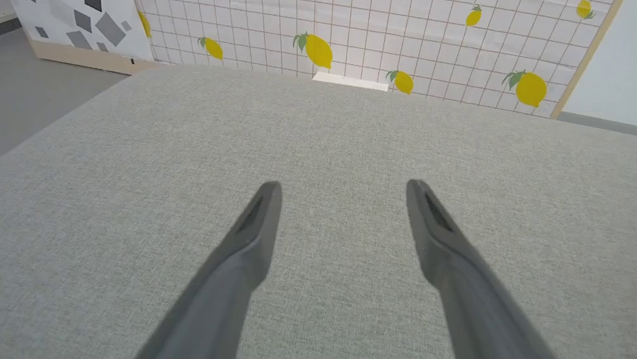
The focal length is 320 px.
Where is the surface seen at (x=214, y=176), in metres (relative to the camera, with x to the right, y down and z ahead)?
(-0.084, -0.002, 0.260)

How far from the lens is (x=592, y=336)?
0.175m

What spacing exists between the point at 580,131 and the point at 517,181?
16.1 cm

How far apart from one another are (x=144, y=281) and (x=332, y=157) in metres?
0.166

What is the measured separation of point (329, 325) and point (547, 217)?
190mm

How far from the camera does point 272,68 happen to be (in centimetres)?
91.2

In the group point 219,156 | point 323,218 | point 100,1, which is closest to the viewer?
point 323,218

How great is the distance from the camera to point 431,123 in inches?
13.31

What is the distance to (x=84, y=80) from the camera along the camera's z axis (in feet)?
3.413

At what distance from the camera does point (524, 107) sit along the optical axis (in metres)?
0.786

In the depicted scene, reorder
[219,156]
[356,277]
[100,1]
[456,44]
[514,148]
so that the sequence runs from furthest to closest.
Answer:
1. [100,1]
2. [456,44]
3. [514,148]
4. [219,156]
5. [356,277]

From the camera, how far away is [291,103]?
0.357m

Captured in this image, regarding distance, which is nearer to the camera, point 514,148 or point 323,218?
point 323,218

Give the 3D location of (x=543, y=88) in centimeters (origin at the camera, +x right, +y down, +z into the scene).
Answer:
(54.8, -22.3, 74.7)

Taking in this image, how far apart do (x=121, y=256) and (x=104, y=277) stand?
0.051ft

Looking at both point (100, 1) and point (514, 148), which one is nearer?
point (514, 148)

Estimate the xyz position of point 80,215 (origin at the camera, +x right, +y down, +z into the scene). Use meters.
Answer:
(-0.170, 0.025, 0.231)

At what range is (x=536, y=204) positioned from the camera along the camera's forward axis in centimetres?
25.1

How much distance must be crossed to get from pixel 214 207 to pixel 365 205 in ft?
0.366

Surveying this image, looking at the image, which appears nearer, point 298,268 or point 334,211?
point 298,268

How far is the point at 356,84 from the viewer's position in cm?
84.3

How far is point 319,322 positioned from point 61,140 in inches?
11.66

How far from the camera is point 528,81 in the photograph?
2.451ft
